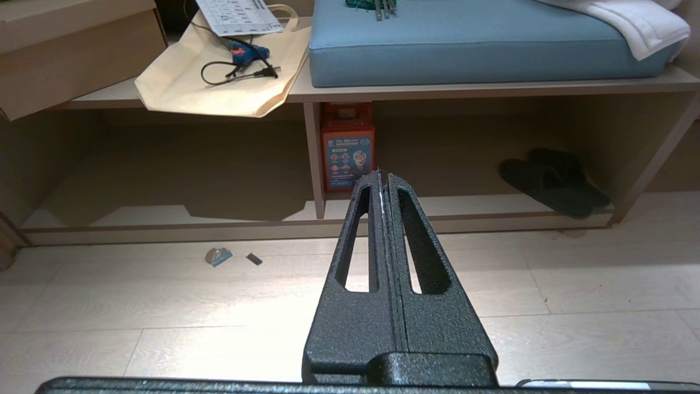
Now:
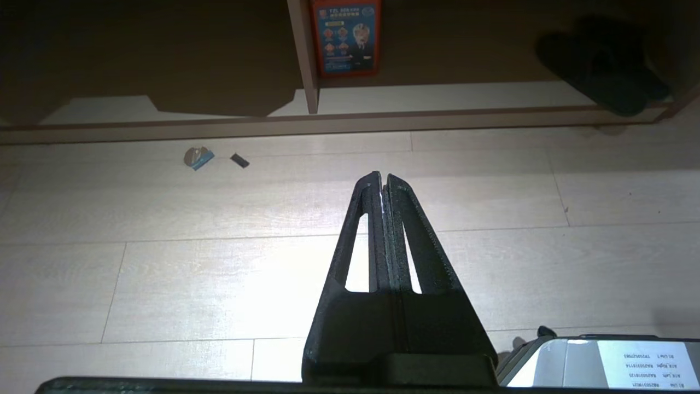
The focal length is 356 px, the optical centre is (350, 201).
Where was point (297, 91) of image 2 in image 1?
[307, 202]
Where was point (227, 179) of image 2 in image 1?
[241, 274]
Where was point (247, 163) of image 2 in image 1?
[260, 261]
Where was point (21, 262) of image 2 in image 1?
[39, 348]
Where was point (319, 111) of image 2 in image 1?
[325, 217]
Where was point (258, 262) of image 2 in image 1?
[265, 347]
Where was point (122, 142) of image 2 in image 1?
[153, 243]
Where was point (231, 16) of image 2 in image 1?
[257, 149]
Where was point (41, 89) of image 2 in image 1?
[97, 200]
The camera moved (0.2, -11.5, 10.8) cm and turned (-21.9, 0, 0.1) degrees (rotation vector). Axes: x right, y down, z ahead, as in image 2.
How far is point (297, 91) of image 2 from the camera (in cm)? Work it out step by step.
In image 1: (307, 202)
Lens distortion: small
With the camera's turn undone = (307, 202) rotated by (21.9, 0, -0.1) degrees = (304, 59)
Parallax in y = 59 - 91 = -32 px
Pixels from centre = 59 - 201 = -142 px
Depth = (focal length * move down - pixels from centre * move ahead) / parallax = (356 * (-11.5) - (-142) * 10.8) / (-32) = (-4094 - (-1533.6)) / (-32) = -2560.4 / (-32) = 80.0 cm
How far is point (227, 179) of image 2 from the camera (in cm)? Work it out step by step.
In image 1: (241, 274)
Lens distortion: small
With the camera's turn undone = (241, 274) rotated by (21.9, 0, -0.1) degrees = (241, 136)
Parallax in y = 136 - 179 = -43 px
Pixels from centre = 136 - 201 = -65 px
Depth = (focal length * move down - pixels from centre * move ahead) / parallax = (356 * (-11.5) - (-65) * 10.8) / (-43) = (-4094 - (-702)) / (-43) = -3392 / (-43) = 78.9 cm
